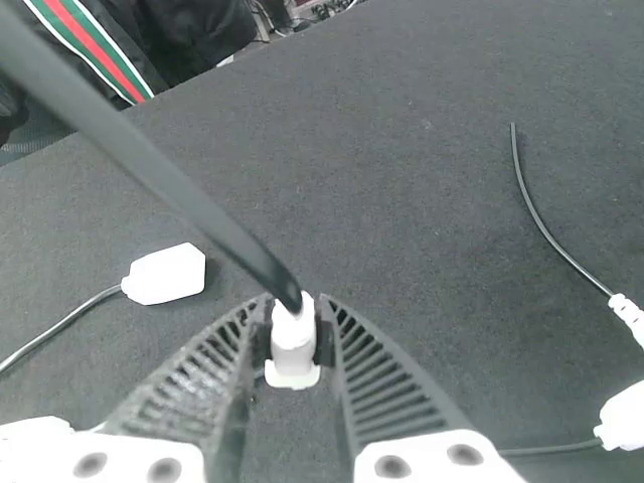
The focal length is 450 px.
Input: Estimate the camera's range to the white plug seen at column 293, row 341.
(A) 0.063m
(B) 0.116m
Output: B
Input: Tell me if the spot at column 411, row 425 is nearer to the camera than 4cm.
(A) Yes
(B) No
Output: B
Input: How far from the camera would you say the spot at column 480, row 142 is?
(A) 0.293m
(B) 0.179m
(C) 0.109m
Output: A
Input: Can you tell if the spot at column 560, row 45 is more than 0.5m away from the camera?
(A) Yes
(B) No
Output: B
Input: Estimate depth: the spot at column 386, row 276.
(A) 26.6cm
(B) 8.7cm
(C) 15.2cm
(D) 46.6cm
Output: A
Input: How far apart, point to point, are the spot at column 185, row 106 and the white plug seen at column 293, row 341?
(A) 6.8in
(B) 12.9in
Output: B
